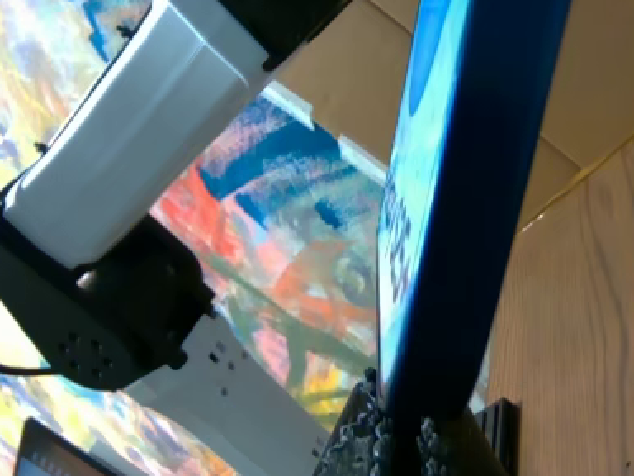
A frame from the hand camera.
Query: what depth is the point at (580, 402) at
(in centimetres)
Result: 49.8
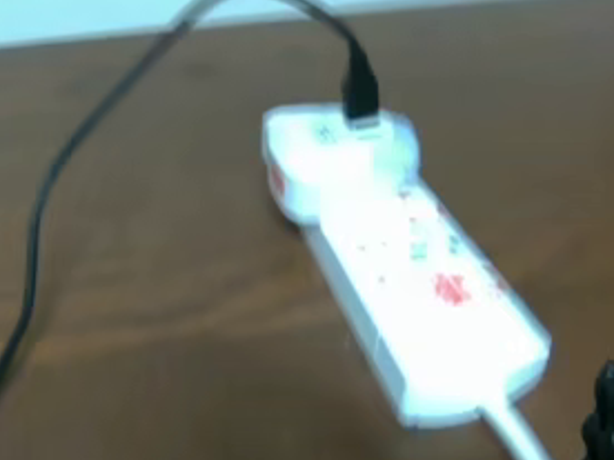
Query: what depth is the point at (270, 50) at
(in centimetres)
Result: 56.1
